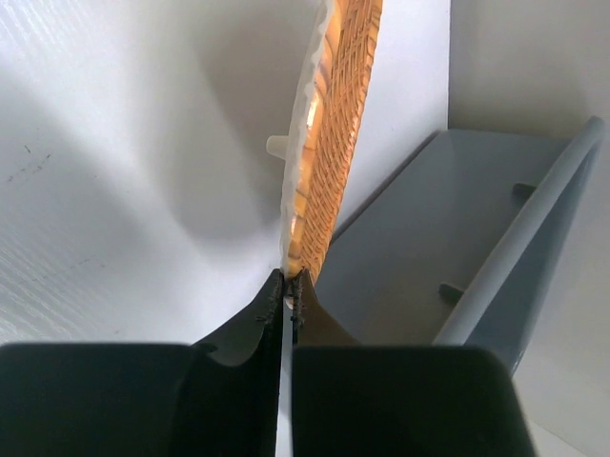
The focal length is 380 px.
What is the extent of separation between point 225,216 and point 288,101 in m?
0.09

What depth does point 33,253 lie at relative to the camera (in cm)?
17.2

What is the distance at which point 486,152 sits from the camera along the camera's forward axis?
352 millimetres

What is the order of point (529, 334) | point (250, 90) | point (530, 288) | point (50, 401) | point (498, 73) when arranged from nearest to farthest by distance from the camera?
point (50, 401)
point (250, 90)
point (498, 73)
point (530, 288)
point (529, 334)

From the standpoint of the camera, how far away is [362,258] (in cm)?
30.3

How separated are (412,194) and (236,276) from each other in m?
0.18

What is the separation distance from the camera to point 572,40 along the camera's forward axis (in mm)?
327

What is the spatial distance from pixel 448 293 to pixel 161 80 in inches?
8.33

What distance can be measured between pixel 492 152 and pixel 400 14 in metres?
0.15

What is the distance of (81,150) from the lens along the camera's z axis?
0.17 metres

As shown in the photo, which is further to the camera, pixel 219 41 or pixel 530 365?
pixel 530 365

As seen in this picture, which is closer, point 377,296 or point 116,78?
point 116,78

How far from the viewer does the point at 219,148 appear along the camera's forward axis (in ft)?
0.74

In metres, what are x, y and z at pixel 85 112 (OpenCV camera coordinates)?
(-0.099, -0.054, 0.167)

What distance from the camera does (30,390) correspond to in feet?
0.10

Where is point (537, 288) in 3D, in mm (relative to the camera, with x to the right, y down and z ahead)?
(322, 78, 515)

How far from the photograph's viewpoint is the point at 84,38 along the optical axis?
157 mm

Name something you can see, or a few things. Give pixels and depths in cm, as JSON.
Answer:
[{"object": "orange-brown disc", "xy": [329, 143], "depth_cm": 15.9}, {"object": "plastic bin", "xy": [496, 286], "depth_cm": 23.5}]
